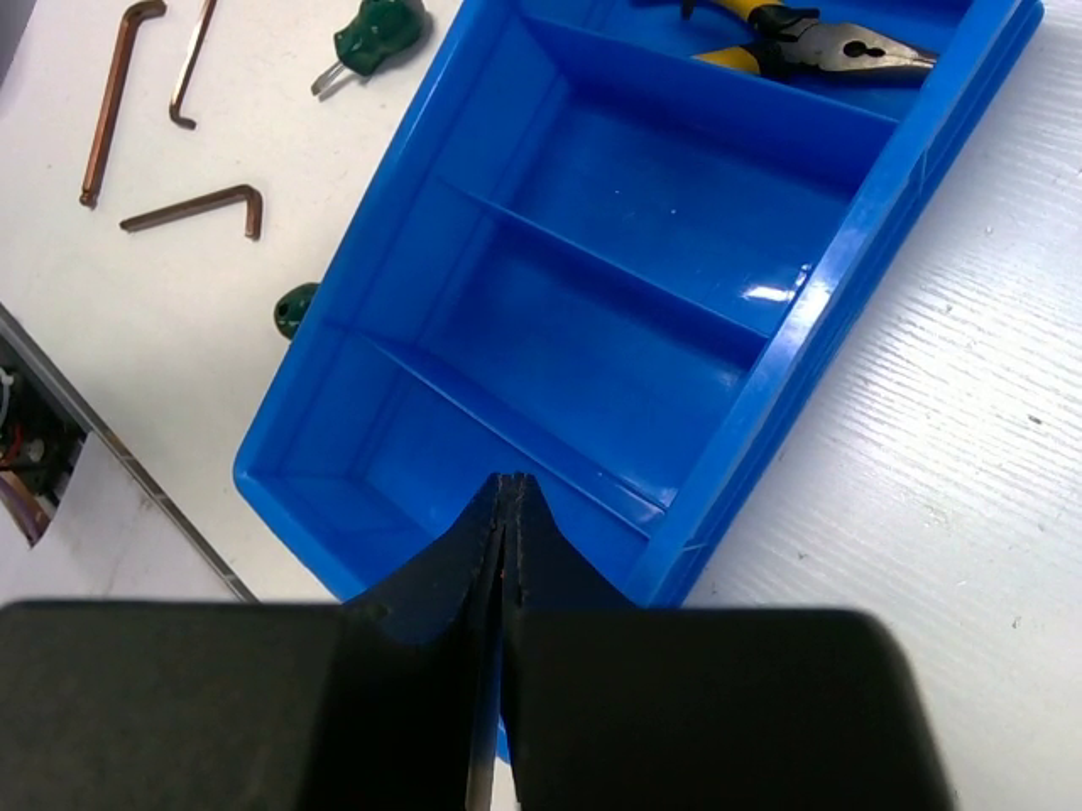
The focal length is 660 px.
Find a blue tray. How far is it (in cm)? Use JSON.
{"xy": [617, 244], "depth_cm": 32.3}
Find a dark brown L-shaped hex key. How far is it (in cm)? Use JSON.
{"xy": [230, 195], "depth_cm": 46.8}
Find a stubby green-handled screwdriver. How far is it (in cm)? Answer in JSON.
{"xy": [384, 26], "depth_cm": 38.8}
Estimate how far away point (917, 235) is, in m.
0.263
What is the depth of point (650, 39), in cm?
32.8
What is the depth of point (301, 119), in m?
0.449
